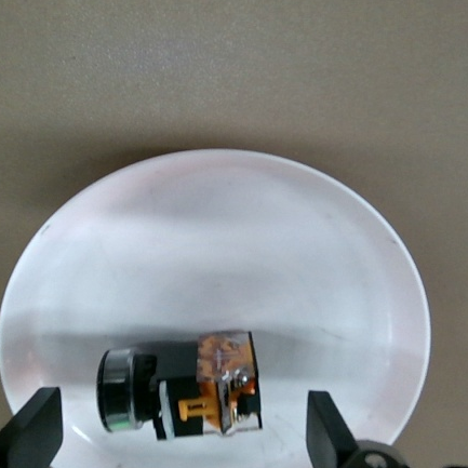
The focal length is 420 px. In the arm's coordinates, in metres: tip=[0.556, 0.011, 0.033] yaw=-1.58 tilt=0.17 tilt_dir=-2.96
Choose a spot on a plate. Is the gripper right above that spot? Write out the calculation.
Plate: at (189, 243)
Going straight down, the gripper lands at: (188, 400)
Error right in the image: about 0.002 m
Error up in the image: about 0.055 m
Image right, in the arm's axes = (cos(yaw), sin(yaw)) = (cos(-1.58), sin(-1.58)) = (-0.009, -1.000)
Image up, in the arm's axes = (-sin(yaw), cos(yaw)) = (1.000, -0.009)
Move = error right * image right + error up * image up = 0.002 * (-0.009, -1.000) + 0.055 * (1.000, -0.009) = (0.055, -0.002) m
Goal = tip + move = (0.556, 0.011) + (0.055, -0.002) = (0.611, 0.009) m
Distance to move = sqrt(0.055^2 + (-0.002)^2) = 0.055 m
Lined up (within 0.02 m)? 0.055 >= 0.02, so no
